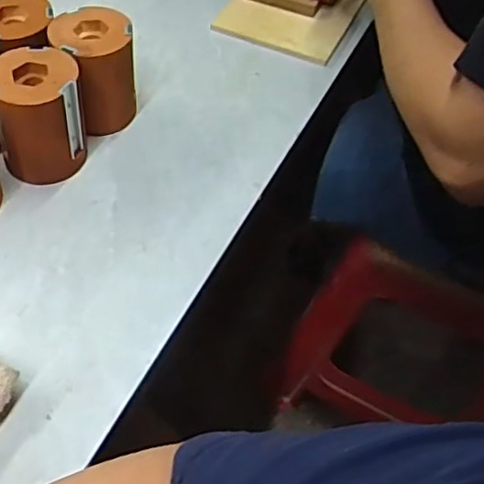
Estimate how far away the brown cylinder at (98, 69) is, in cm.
59.0
